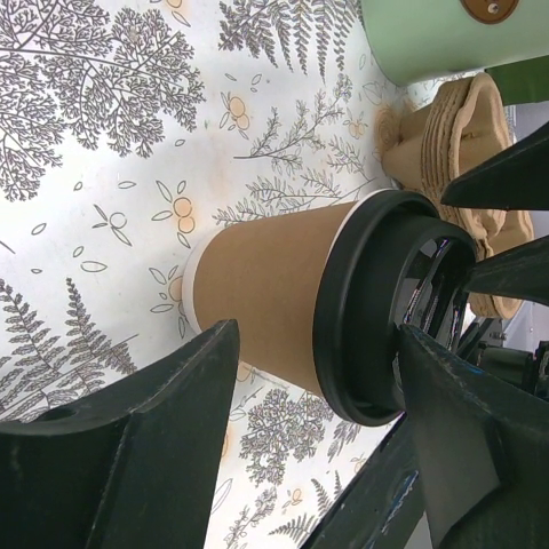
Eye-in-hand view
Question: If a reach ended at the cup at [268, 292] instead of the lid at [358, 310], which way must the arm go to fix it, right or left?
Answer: right

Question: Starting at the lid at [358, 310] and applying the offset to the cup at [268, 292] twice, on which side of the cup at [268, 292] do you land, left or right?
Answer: left

